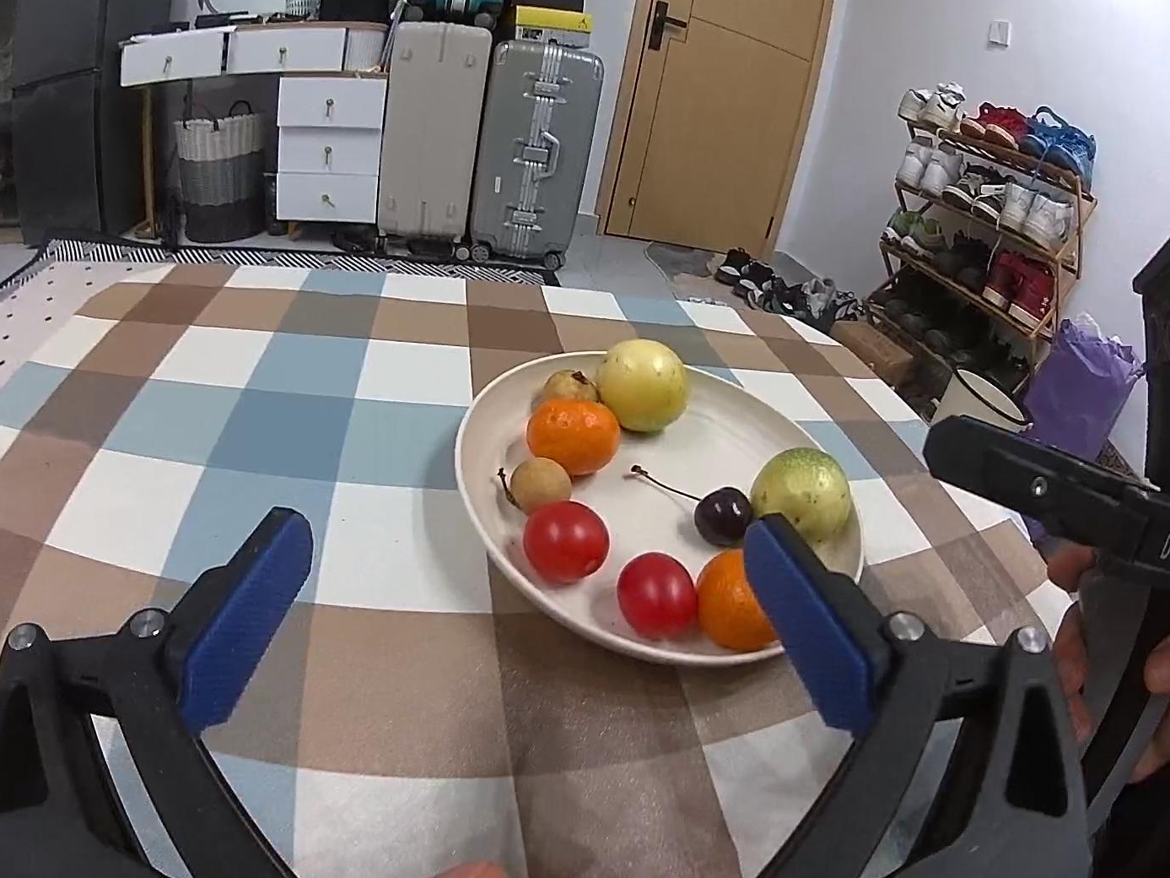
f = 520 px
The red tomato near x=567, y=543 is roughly 1.2 inches across.
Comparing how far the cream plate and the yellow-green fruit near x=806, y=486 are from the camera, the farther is the cream plate.
